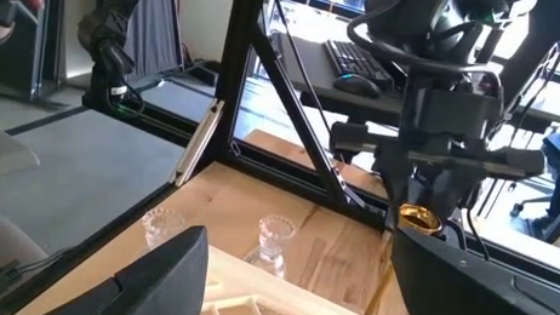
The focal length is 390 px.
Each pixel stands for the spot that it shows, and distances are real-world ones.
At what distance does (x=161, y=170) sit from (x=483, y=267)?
2.103 m

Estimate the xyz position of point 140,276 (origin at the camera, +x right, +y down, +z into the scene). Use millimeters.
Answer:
(-26, 22, 72)

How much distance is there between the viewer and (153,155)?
2186 mm

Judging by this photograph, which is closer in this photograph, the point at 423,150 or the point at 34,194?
the point at 423,150

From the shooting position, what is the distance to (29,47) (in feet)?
7.547

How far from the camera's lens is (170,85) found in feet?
10.263

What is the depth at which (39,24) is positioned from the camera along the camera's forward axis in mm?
2268

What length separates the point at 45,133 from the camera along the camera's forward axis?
2.104 meters

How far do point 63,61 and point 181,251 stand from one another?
294.9 centimetres

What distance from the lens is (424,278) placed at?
88 mm

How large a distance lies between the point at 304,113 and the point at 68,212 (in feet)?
4.622

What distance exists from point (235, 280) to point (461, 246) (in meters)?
0.453

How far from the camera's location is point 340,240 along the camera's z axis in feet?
1.859

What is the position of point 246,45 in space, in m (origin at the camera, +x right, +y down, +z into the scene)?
(-0.049, -0.164, 0.579)

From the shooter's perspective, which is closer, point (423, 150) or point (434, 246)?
point (434, 246)

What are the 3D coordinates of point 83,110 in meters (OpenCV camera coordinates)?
(-1.238, -0.293, 2.436)

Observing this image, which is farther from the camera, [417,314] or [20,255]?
[20,255]

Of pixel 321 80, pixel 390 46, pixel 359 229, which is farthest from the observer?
pixel 321 80

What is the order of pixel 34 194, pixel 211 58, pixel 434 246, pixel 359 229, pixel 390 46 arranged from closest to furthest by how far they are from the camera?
pixel 434 246
pixel 390 46
pixel 359 229
pixel 34 194
pixel 211 58

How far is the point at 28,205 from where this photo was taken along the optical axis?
159.1cm

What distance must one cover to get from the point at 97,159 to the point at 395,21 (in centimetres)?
199.3

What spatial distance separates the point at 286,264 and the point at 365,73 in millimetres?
772

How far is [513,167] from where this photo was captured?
1.131 feet
